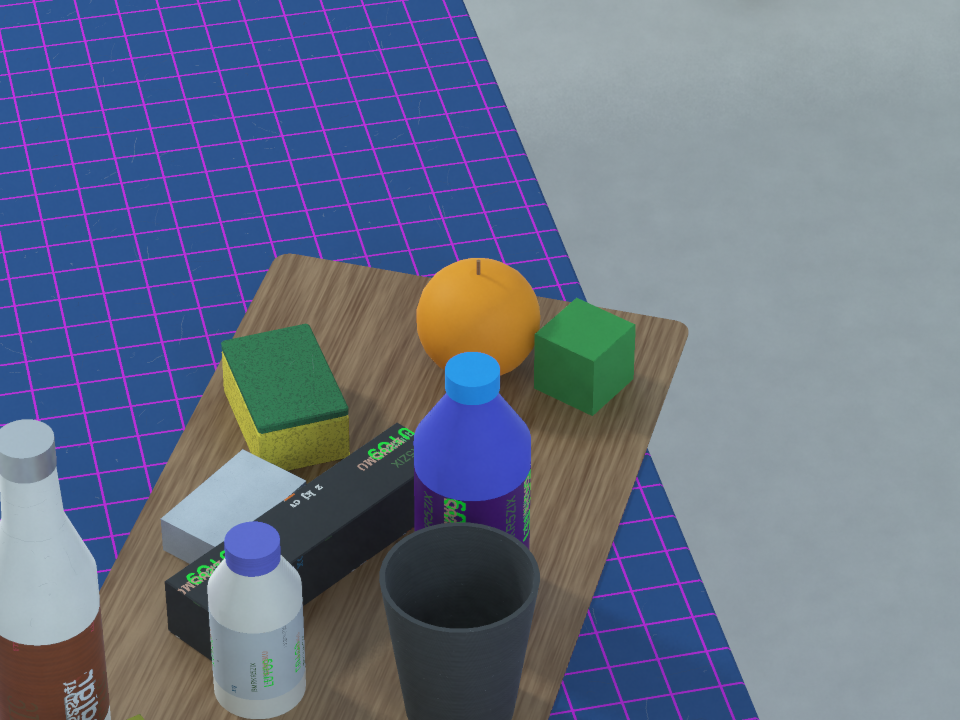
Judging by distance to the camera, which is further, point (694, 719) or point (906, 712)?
point (906, 712)

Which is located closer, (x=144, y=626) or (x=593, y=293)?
(x=144, y=626)

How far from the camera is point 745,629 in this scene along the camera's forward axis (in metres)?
3.31

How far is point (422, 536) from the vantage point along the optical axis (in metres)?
1.87

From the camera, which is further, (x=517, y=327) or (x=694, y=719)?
(x=517, y=327)

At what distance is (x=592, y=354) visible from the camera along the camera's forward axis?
207.2cm

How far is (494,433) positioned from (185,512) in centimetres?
21.8

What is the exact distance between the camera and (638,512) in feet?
6.66

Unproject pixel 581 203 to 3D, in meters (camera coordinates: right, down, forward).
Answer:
(0.114, -0.175, 3.832)

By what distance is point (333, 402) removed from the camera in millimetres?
2044

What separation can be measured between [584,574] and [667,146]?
1968mm

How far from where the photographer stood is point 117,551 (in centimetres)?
200.4

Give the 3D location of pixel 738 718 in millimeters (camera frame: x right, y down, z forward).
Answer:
(143, 199, 1901)

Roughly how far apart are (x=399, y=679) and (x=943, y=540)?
5.274ft

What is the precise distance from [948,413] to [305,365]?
1.60 m

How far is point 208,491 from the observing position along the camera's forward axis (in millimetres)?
2006

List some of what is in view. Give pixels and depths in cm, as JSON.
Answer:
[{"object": "cup", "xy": [459, 596], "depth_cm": 189.8}, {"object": "block", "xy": [225, 504], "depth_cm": 199.7}]

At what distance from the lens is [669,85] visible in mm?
4008
